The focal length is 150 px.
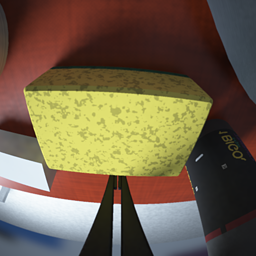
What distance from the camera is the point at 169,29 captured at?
0.083 metres

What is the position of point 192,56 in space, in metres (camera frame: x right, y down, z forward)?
(0.046, -0.050, 0.094)

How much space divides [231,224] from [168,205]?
6.289 feet

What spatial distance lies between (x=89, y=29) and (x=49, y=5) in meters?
0.034

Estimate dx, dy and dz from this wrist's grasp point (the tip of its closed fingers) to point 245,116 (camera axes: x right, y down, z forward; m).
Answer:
(0.128, -0.044, -0.014)

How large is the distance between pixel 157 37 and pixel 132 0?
0.029m

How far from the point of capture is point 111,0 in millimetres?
71

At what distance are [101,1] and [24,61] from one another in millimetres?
71

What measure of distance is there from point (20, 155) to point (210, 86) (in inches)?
6.75

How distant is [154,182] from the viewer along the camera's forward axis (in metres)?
0.182

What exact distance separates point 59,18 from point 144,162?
110 millimetres

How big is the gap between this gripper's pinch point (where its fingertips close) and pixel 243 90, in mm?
133

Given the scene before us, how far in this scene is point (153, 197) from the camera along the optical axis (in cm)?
20.7

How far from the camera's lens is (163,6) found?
0.074 meters

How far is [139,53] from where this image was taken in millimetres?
93

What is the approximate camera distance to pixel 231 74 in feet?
0.329

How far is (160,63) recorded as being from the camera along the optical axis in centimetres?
9.7

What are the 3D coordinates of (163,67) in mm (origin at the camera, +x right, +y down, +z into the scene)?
(25, -41, 99)

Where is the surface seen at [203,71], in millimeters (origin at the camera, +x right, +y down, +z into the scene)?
(57, -41, 100)

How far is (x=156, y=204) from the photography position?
1653mm
